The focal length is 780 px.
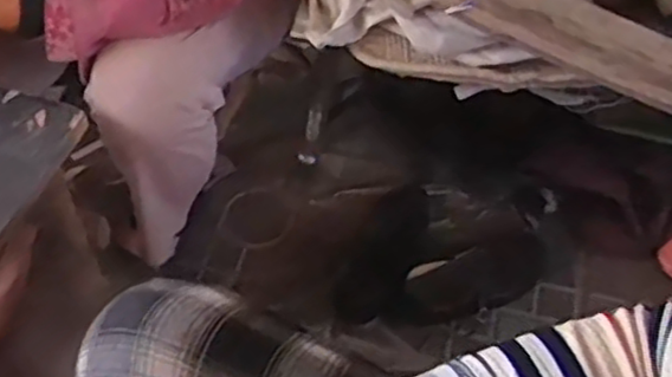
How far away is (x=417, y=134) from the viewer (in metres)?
1.216

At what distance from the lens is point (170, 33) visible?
78.1 cm

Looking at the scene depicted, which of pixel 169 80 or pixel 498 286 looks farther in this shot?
pixel 498 286

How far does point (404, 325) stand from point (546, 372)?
70.3 cm

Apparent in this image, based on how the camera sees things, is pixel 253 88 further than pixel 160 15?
Yes

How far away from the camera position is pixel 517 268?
1.148m

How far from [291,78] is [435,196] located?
0.990ft

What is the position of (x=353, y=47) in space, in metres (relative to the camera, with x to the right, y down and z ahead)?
(0.017, -0.148, 0.810)

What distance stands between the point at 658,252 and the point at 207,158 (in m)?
0.629

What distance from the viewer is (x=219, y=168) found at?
48.62 inches

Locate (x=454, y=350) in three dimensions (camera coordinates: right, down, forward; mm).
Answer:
(156, 216, 1081)

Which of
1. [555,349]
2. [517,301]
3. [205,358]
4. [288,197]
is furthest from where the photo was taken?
[288,197]

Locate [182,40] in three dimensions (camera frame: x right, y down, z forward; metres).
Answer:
(-0.161, -0.155, 0.796)

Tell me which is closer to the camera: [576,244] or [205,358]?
[205,358]

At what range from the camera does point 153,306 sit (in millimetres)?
507

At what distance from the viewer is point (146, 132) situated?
78.1 centimetres

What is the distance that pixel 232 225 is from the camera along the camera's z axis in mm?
1155

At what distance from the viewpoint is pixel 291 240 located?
45.42 inches

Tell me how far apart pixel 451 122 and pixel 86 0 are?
616mm

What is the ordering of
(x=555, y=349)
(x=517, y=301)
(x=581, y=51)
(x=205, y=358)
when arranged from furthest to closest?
(x=517, y=301)
(x=581, y=51)
(x=205, y=358)
(x=555, y=349)

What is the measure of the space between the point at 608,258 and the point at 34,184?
79.8 centimetres

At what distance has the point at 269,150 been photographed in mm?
1288

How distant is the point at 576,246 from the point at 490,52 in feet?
1.586
